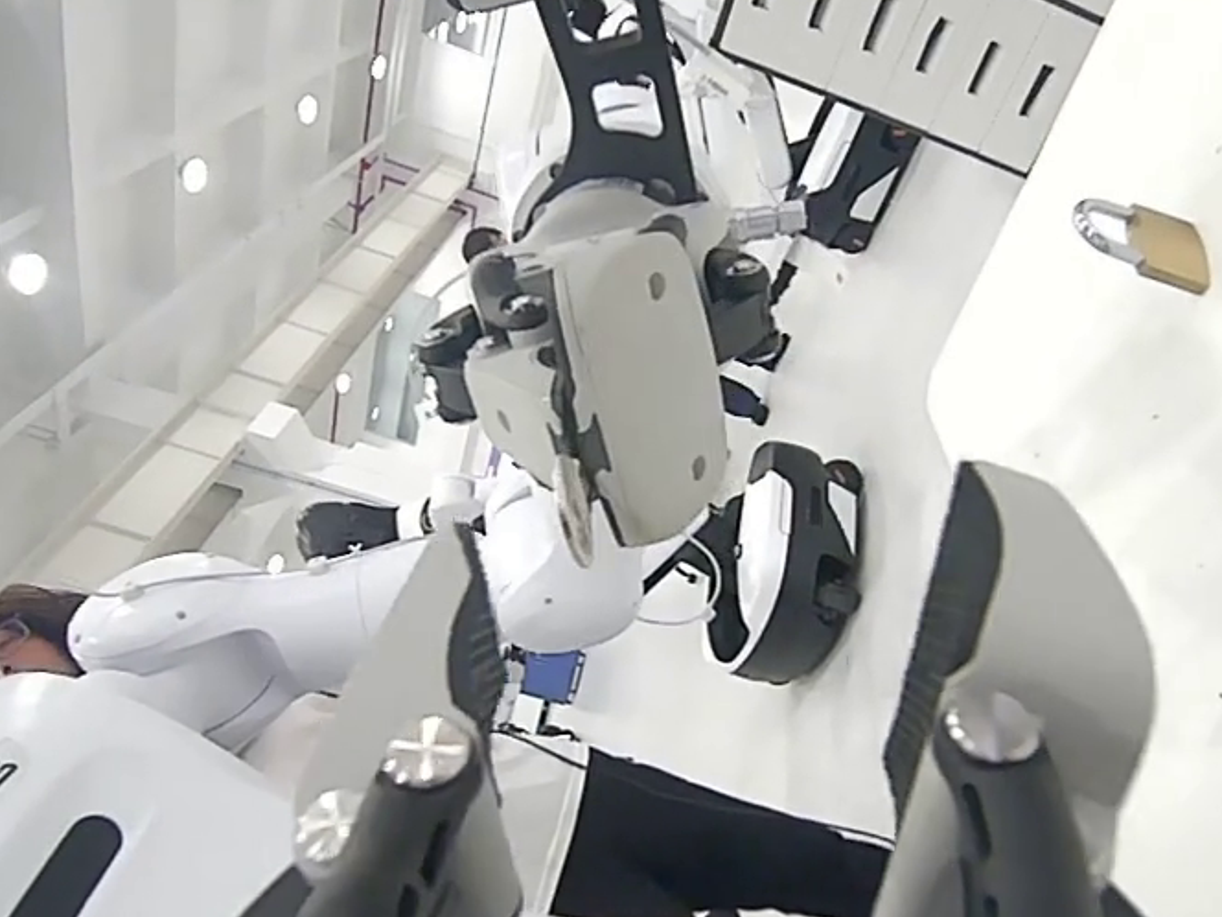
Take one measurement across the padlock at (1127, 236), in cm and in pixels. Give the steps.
Physical size ~ 6.5 cm
Opposite edges: (1072, 218), (1209, 264)
Size in the image = sqrt((1209 - 1072)**2 + (264 - 218)**2) = 145 px
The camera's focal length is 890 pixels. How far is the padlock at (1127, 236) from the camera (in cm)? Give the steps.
Distance = focal length * physical size / size in the image = 890 * 6.5 / 145 = 39.9 cm
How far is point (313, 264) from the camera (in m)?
6.627
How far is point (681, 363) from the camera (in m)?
0.225
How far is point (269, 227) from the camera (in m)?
6.046
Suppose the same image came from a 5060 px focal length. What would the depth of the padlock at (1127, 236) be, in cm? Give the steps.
Distance = focal length * physical size / size in the image = 5060 * 6.5 / 145 = 226.8 cm
